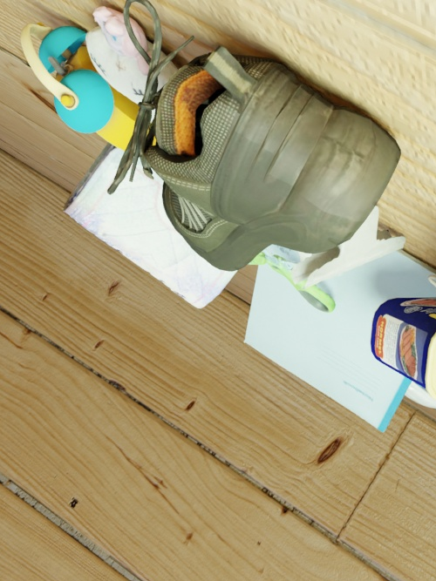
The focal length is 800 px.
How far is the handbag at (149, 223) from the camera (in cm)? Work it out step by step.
Edges: (85, 175), (231, 279)
True span ≈ 16.3 cm
Span in pixels = √((231 - 85)² + (279 - 175)²) = 179 px
Distance from the camera = focal length · true span / span in pixels = 800 · 16.3 / 179 = 72.8 cm
